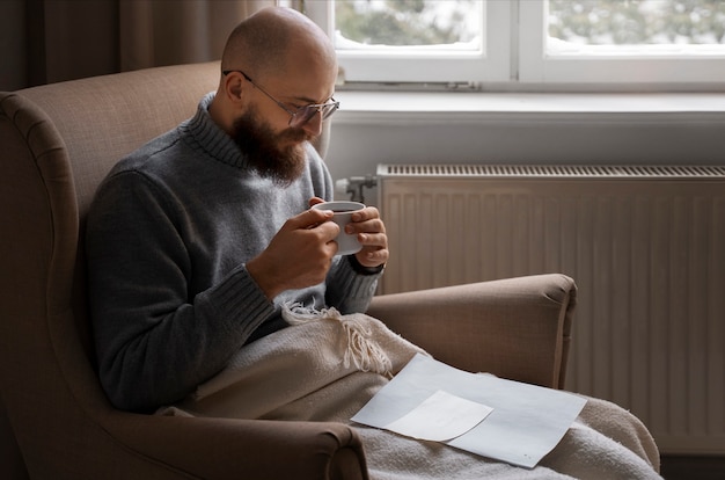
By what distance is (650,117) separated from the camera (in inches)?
95.3

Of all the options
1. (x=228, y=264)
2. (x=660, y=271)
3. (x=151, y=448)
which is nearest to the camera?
(x=151, y=448)

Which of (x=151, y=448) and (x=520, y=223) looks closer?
(x=151, y=448)

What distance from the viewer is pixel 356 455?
132cm

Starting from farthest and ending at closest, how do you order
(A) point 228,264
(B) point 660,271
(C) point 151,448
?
(B) point 660,271
(A) point 228,264
(C) point 151,448

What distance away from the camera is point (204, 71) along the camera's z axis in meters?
2.04

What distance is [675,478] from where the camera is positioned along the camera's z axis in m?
2.53

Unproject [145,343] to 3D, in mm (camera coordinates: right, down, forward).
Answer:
(-310, 148, 1508)

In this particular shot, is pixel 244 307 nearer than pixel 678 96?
Yes

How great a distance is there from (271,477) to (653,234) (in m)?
1.34

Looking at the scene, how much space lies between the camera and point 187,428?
1412 mm

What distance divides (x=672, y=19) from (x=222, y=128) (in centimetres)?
140

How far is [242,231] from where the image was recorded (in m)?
1.72

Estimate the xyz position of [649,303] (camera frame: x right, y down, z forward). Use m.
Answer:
(0.65, 0.14, 2.39)

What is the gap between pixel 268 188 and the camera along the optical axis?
1.80m

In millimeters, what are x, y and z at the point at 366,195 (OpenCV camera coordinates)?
(10, -105, 2496)

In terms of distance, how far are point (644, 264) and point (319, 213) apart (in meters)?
1.07

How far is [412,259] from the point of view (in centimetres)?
241

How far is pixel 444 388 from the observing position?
177 centimetres

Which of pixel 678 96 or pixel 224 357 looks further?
pixel 678 96

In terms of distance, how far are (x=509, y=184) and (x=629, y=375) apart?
0.52 metres

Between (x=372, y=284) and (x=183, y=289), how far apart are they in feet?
1.43

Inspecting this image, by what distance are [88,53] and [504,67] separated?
3.37 feet
